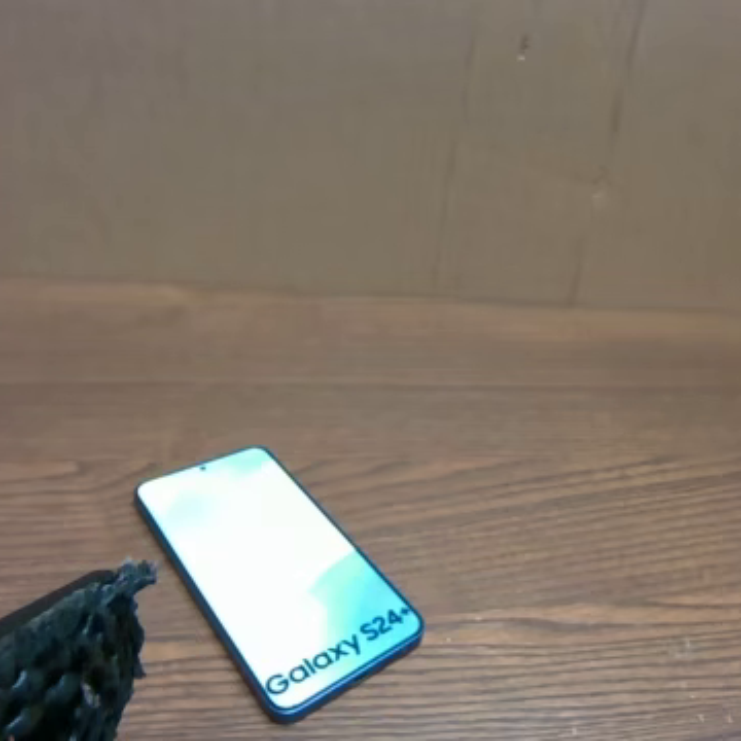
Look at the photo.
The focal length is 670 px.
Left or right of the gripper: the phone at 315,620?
left

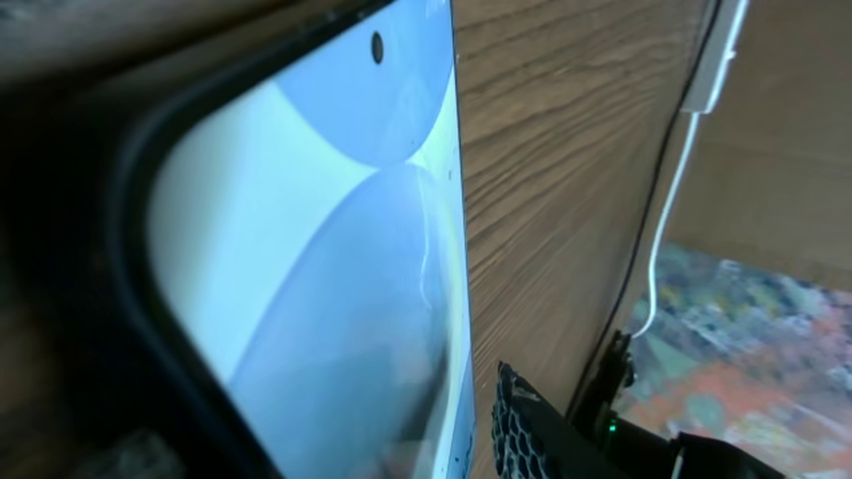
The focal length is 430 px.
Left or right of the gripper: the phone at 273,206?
left

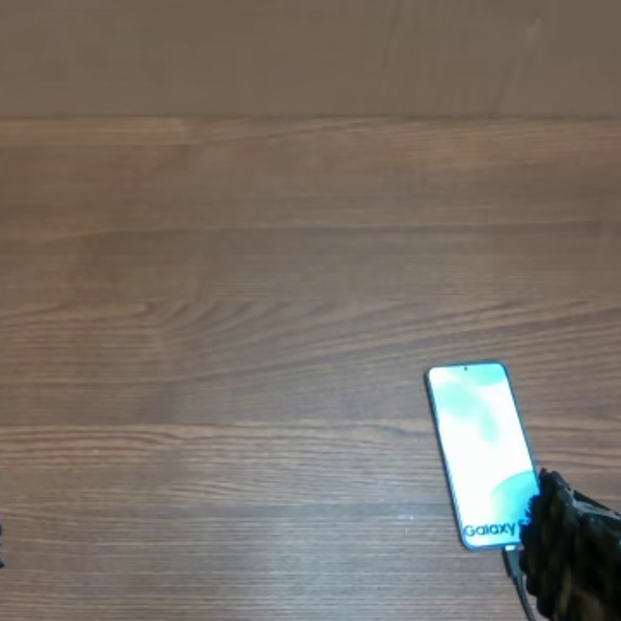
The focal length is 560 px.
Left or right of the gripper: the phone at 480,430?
right

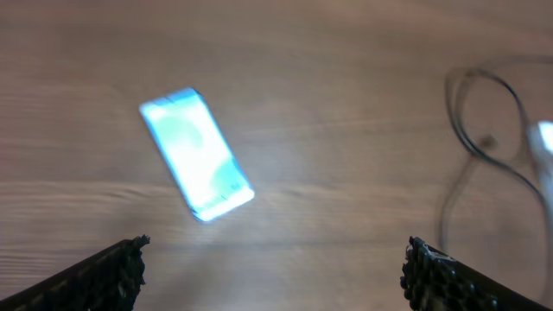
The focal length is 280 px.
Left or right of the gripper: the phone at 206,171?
left

